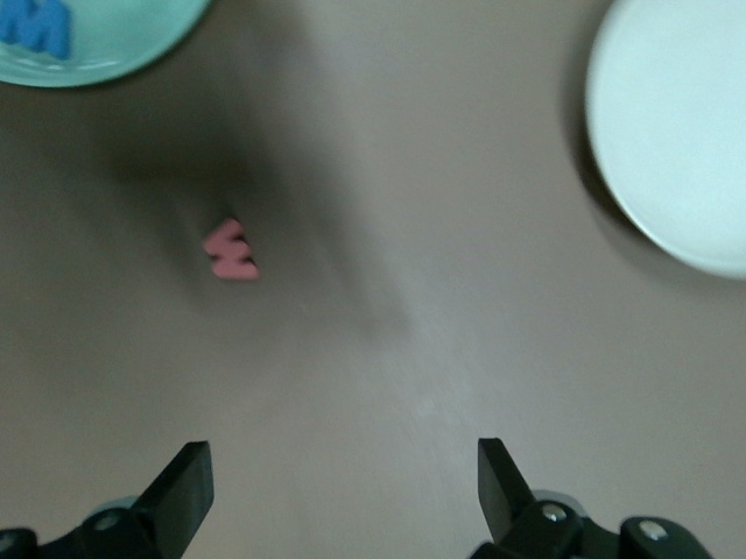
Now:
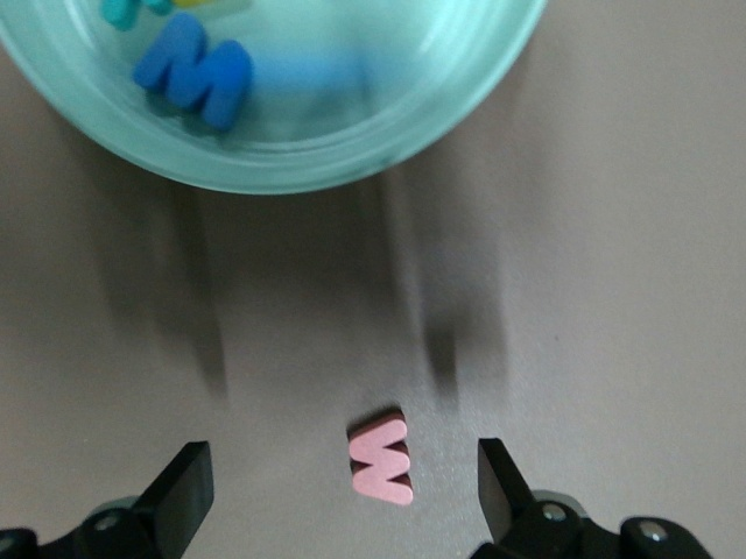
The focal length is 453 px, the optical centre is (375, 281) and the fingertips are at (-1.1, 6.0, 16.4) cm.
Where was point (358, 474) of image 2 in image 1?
[217, 265]
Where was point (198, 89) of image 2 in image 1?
[38, 32]
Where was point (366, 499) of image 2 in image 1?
[228, 281]
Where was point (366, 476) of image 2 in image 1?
[223, 265]
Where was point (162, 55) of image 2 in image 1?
[6, 16]
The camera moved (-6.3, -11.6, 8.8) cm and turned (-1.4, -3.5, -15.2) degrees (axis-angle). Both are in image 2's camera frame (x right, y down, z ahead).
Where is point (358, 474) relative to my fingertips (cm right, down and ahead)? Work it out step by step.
Same point in image 1: (217, 265)
Lens distortion: small
Corrected for the turn = (217, 265) rotated by (1.4, 3.5, 15.2) degrees = (258, 218)
Parallax in y = 218 - 474 = -256 px
Pixels from centre = 218 - 281 = -63 px
Depth = (focal length · move down - pixels from centre · move ahead) / parallax = (453 · (-11.6) - (-63) · 8.8) / (-256) = (-5254.8 - (-554.4)) / (-256) = -4700.4 / (-256) = 18.4 cm
Right of the camera = (x - centre x) · depth / focal length = (358 - 375) · 18.4 / 453 = -0.7 cm
Down from the camera = (y - centre y) · depth / focal length = (474 - 281) · 18.4 / 453 = 7.8 cm
From the fingertips = (right, down, depth) - fingertips = (-0.7, 7.8, 18.4) - (-1.1, 6.0, 16.4) = (0.4, 1.8, 2.0) cm
Between the fingers? no
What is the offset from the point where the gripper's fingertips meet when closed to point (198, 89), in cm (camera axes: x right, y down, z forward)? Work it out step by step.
Same point in image 1: (38, 32)
Lens distortion: small
Corrected for the turn = (38, 32) rotated by (1.4, 3.5, 15.2) degrees = (149, -48)
Parallax in y = -48 - 89 = -137 px
Pixels from centre = -48 - 281 = -329 px
Depth = (focal length · move down - pixels from centre · move ahead) / parallax = (453 · (-11.6) - (-329) · 8.8) / (-137) = (-5254.8 - (-2895.2)) / (-137) = -2359.6 / (-137) = 17.2 cm
Right of the camera = (x - centre x) · depth / focal length = (198 - 375) · 17.2 / 453 = -6.7 cm
Down from the camera = (y - centre y) · depth / focal length = (89 - 281) · 17.2 / 453 = -7.3 cm
From the fingertips = (right, down, depth) - fingertips = (-6.7, -7.3, 17.2) - (-1.1, 6.0, 16.4) = (-5.6, -13.3, 0.8) cm
Between the fingers? no
